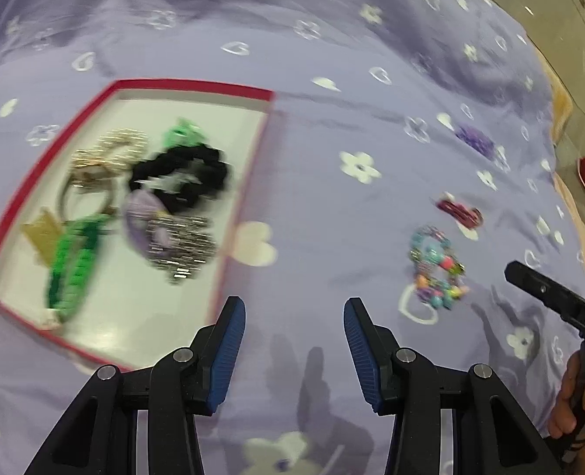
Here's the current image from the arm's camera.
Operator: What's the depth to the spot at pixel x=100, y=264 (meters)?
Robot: About 0.159 m.
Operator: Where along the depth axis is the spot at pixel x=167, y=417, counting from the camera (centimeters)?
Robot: The camera is 5.1 cm from the spot at pixel x=167, y=417.
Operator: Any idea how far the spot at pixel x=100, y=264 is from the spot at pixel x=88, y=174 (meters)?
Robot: The distance is about 0.085 m.
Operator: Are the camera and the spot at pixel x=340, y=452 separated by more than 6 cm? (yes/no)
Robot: yes
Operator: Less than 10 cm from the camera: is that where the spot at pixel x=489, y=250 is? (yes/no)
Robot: no
